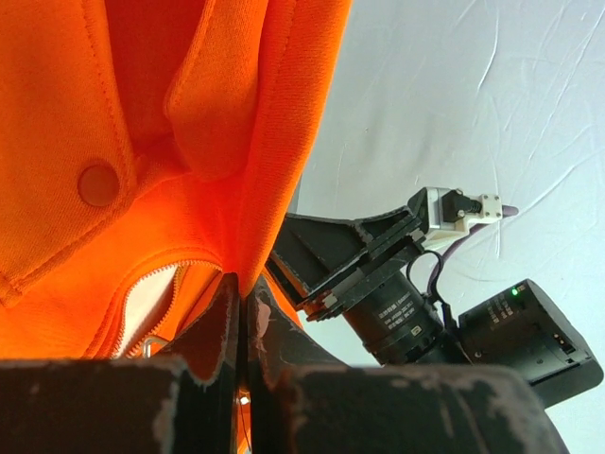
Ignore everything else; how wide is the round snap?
about 1.5 centimetres
